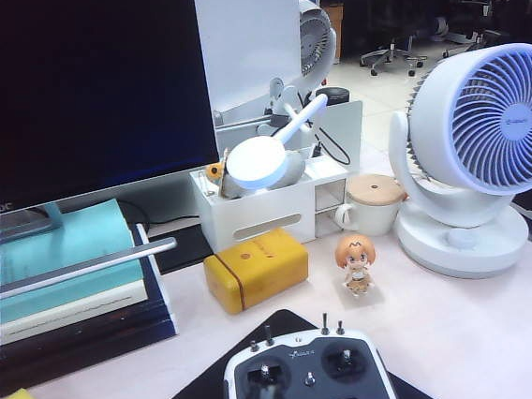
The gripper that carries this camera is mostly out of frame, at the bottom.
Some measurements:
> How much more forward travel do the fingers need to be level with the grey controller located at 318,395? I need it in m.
about 0.23 m
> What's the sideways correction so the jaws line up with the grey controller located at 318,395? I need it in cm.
right by 2 cm
